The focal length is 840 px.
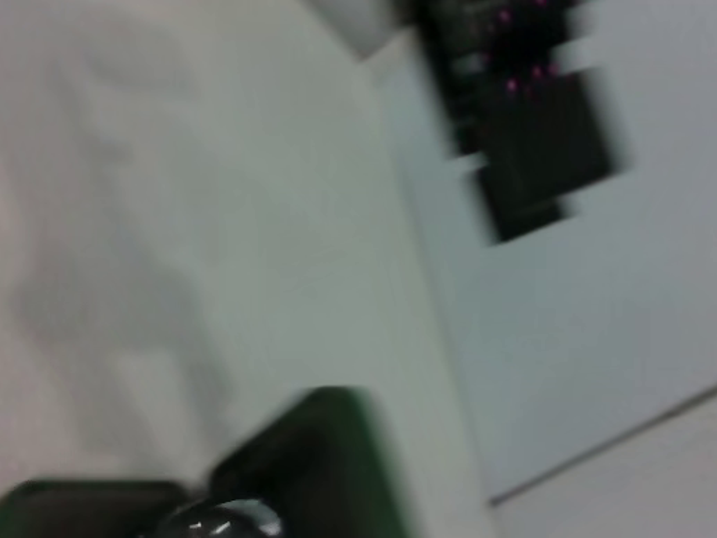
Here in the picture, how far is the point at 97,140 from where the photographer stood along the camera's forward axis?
32.8 cm

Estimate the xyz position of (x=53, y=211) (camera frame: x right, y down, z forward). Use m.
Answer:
(-0.102, -0.019, 0.286)

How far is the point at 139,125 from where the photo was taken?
359 millimetres

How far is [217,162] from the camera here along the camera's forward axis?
40.0 centimetres

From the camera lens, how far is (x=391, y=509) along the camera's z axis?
0.680 ft

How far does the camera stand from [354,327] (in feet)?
1.408

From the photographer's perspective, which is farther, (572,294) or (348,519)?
(572,294)

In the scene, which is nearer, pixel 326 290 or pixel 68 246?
pixel 68 246

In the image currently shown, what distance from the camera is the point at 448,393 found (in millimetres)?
489

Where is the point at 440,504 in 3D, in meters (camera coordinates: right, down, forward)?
(0.040, 0.115, 0.408)

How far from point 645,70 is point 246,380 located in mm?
324

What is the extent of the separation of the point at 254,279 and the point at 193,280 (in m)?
0.044

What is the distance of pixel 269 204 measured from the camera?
16.64 inches

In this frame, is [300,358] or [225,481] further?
[300,358]

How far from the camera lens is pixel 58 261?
10.86 inches

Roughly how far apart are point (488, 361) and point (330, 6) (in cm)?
30.7

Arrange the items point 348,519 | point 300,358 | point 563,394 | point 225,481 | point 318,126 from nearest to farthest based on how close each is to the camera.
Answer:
point 348,519
point 225,481
point 300,358
point 563,394
point 318,126

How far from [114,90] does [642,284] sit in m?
0.283

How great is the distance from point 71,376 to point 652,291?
30.8cm

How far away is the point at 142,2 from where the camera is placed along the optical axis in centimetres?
42.1

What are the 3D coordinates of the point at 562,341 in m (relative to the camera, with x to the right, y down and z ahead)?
(0.115, 0.041, 0.470)

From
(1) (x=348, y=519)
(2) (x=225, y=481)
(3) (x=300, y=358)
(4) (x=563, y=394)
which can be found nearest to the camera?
(1) (x=348, y=519)

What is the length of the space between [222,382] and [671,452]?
227 millimetres
